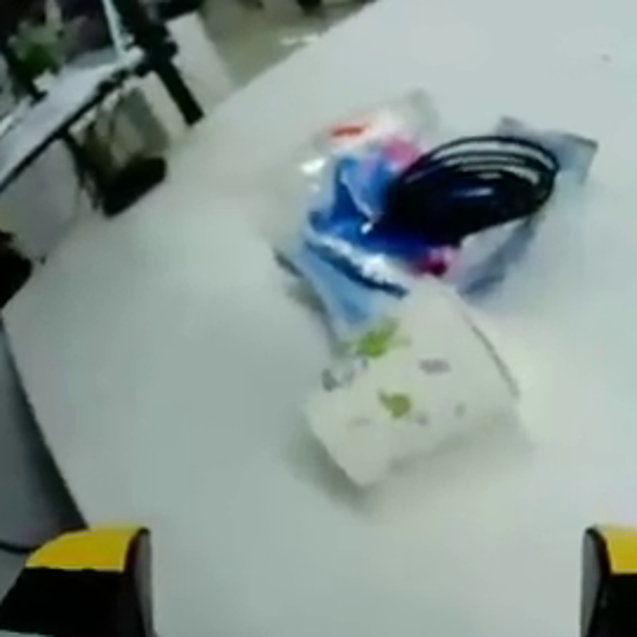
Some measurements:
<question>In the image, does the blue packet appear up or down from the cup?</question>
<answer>Up.</answer>
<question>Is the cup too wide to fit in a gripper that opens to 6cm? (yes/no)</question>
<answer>Yes.</answer>
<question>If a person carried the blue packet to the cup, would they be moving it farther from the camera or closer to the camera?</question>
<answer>Closer.</answer>
